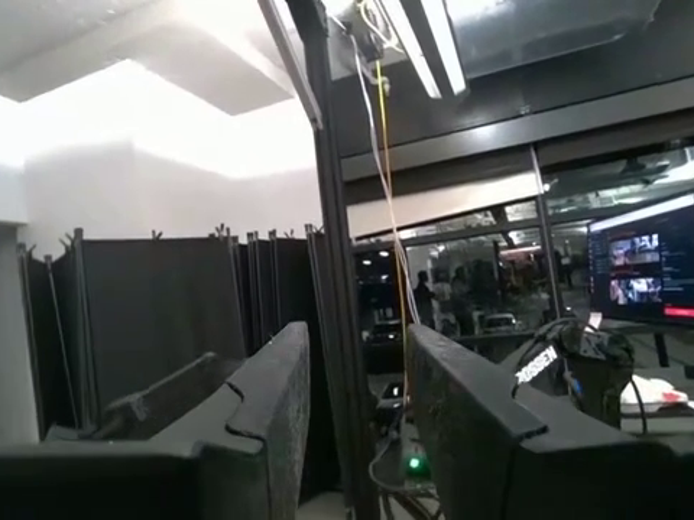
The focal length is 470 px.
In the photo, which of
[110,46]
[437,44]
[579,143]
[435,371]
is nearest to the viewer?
[435,371]

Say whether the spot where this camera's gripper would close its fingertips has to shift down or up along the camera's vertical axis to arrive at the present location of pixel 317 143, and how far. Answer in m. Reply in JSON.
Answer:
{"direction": "up", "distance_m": 0.227}

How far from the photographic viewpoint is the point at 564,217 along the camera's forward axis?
3.673m

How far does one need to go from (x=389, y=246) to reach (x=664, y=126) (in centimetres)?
211.5

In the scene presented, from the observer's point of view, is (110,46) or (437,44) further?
(110,46)

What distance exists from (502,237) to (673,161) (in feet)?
4.254

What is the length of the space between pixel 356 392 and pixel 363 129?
3.225 meters

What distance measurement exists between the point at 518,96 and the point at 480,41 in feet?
1.842

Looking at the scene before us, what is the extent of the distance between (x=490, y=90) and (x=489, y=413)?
390.6 cm

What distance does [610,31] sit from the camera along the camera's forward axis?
328.2 cm

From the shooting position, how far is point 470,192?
147.49 inches

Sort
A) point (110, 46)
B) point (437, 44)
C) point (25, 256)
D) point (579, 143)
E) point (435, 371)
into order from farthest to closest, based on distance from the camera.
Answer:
point (579, 143) → point (110, 46) → point (25, 256) → point (437, 44) → point (435, 371)

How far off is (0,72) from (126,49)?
945 mm

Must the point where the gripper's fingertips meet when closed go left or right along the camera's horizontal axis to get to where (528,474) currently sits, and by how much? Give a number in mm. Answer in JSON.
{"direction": "right", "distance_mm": 18}

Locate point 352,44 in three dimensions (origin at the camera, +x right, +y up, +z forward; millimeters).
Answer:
(33, 1639, 3551)

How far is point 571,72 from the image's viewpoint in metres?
3.476

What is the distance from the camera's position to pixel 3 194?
294.7 cm

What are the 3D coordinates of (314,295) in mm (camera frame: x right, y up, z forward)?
(-227, -241, 3193)

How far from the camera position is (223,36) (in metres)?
2.917

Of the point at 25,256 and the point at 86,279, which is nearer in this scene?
the point at 86,279

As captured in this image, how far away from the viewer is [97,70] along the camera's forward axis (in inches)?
117.74

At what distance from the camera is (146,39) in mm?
2843

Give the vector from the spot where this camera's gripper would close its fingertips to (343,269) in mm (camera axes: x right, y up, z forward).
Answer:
(-12, 2, 709)

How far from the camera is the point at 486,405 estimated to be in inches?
2.68

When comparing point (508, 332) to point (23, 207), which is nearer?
point (23, 207)

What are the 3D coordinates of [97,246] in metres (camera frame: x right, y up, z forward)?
(-1.231, 0.068, 2.233)

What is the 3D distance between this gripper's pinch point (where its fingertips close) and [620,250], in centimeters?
153.7
